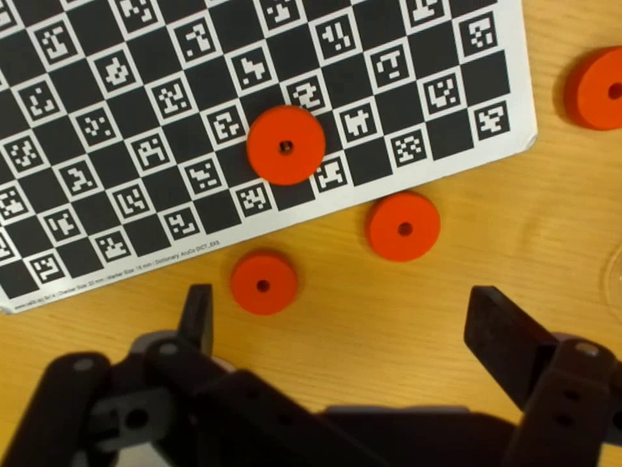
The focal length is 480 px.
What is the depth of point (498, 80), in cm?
21.9
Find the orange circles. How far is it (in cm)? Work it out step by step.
Position in the image: (264, 298)
Endpoints: (229, 281), (298, 281)
Size in the image = 298 − 229 = 69 px
Physical size ≈ 3.7 cm
Depth = focal length × physical size ÷ size in the image = 480 × 3.7 ÷ 69 = 25.7 cm
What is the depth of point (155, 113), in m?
0.229
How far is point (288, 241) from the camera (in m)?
0.259
